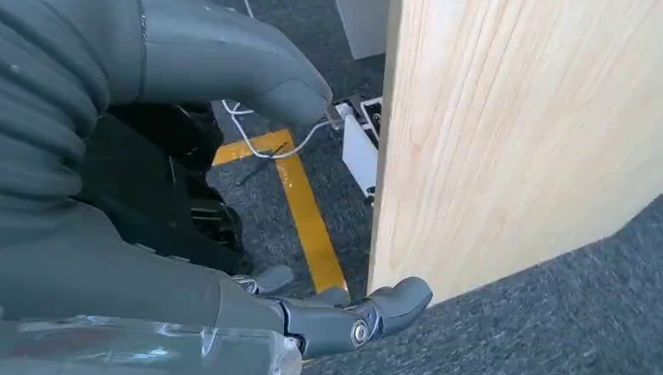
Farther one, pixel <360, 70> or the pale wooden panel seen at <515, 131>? Pixel <360, 70> is the more distant one.
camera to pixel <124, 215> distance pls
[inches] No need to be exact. Around 9 in.
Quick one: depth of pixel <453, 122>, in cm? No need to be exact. Roughly 28 cm.
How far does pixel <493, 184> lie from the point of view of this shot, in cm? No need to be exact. Roughly 38 cm.
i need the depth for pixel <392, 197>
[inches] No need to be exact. Roughly 13 in.
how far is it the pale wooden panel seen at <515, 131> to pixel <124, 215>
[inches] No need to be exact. The distance is about 12 in.
